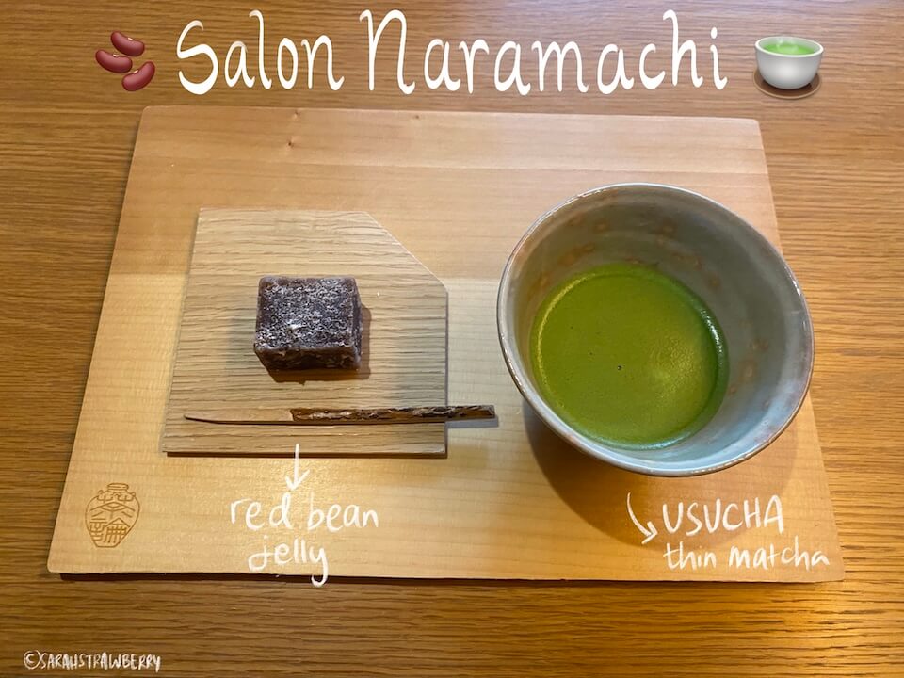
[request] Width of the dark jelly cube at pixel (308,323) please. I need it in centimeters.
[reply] 4.0
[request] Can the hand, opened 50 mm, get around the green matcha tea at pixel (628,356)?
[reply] no
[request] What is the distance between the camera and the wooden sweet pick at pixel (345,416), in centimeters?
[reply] 32.2
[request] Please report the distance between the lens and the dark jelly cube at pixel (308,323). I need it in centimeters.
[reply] 31.6
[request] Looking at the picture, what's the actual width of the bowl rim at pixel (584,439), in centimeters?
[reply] 10.7
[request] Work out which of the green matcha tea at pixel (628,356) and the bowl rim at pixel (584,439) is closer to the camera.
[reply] bowl rim
